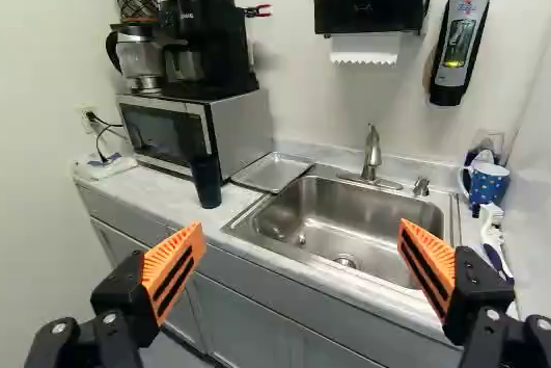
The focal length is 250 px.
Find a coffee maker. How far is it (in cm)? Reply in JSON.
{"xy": [209, 47], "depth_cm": 87.4}
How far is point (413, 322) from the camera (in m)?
0.486
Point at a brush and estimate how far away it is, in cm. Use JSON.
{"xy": [494, 238], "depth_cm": 65.9}
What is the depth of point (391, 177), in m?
1.012
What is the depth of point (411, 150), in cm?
97.2
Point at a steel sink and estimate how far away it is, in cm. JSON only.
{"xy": [347, 214], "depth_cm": 101.4}
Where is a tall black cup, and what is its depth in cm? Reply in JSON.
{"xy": [208, 181], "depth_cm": 79.1}
